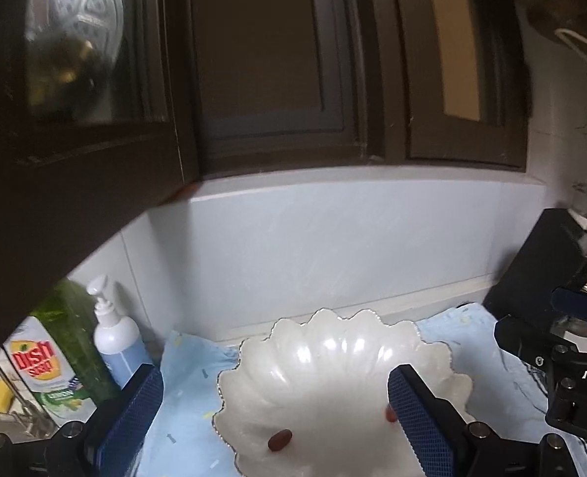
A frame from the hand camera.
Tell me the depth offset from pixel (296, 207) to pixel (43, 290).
About -27.0cm
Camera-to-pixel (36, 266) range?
About 9.5cm
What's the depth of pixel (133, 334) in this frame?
About 30.8cm
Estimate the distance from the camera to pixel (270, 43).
About 42.6cm
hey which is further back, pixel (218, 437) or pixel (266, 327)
Pixel (266, 327)
